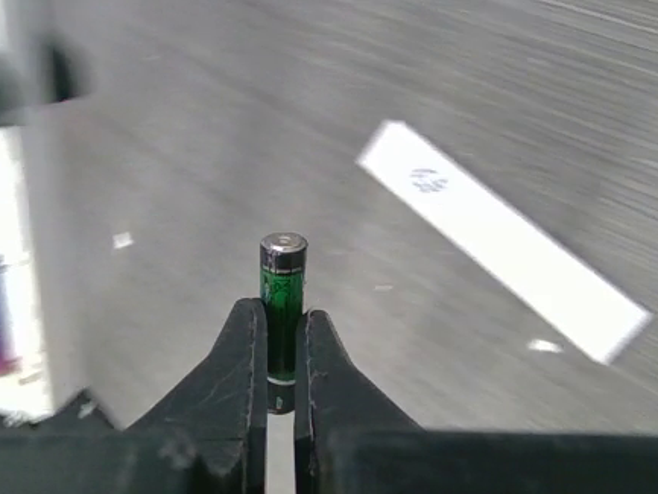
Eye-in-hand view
### Who's farther from the camera here, the spot at pixel [60, 0] or the spot at pixel [616, 207]?
[a] the spot at pixel [616, 207]
[b] the spot at pixel [60, 0]
b

### If I'm looking through this camera, how far away is the spot at pixel [274, 462]?
[a] 1 centimeter
[b] 8 centimeters
[c] 2 centimeters
[d] 4 centimeters
b

### What's the depth of the spot at pixel [418, 119] in this frame?
[a] 15 centimeters
[b] 10 centimeters
[c] 34 centimeters
[d] 23 centimeters
c

### If you measured straight from the spot at pixel [418, 119] to the spot at pixel [60, 0] with a ruler, what would you get?
[a] 62 centimeters
[b] 34 centimeters
b

